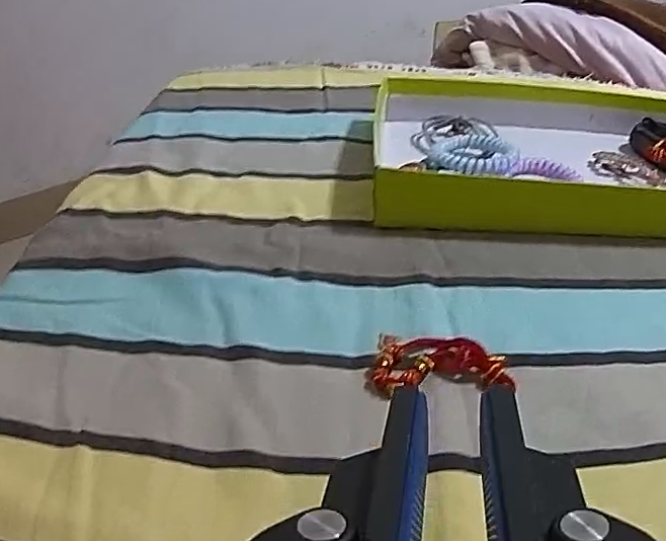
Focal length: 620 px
Q: How far does the camera sit from the spot at 132,249?
[a] 31 mm
[b] 67 mm
[c] 310 mm
[d] 144 mm
A: c
Q: How far does the camera sit from the spot at 576,312?
[a] 269 mm
[b] 537 mm
A: a
Q: How far does the camera sit from the spot at 416,337?
[a] 157 mm
[b] 259 mm
[c] 427 mm
A: b
Q: How far does the camera sit from the spot at 474,317?
[a] 269 mm
[b] 142 mm
[c] 510 mm
A: a
